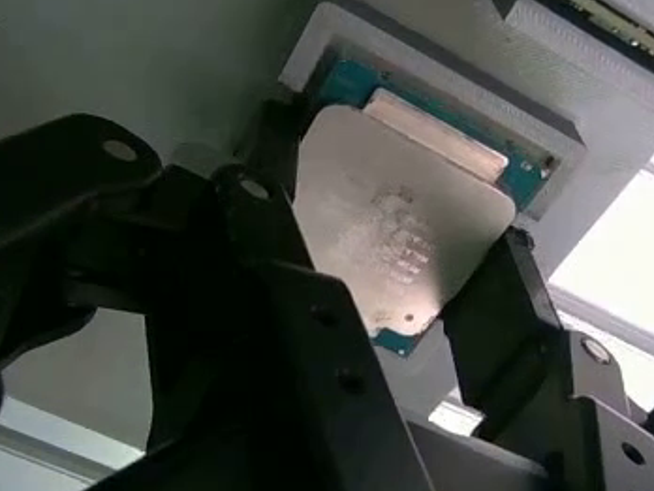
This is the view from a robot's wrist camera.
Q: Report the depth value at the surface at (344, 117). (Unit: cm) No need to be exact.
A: 13 centimetres.
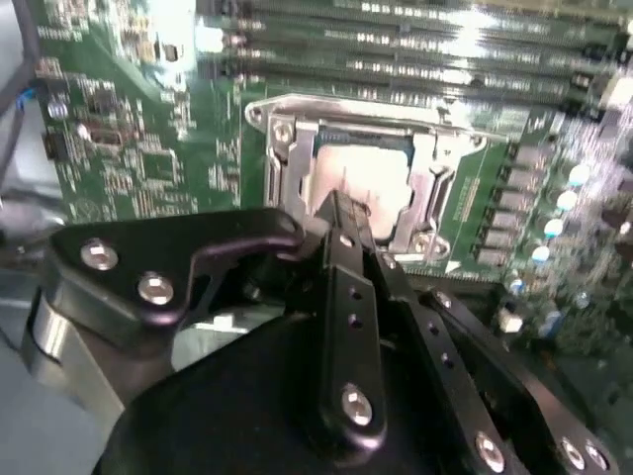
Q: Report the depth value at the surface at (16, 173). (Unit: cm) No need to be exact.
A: 21 centimetres.
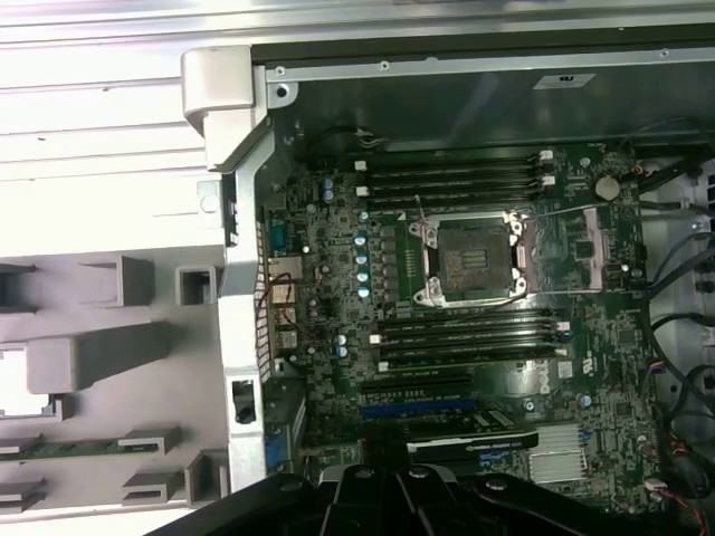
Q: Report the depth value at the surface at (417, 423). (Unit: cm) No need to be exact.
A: 31 centimetres.
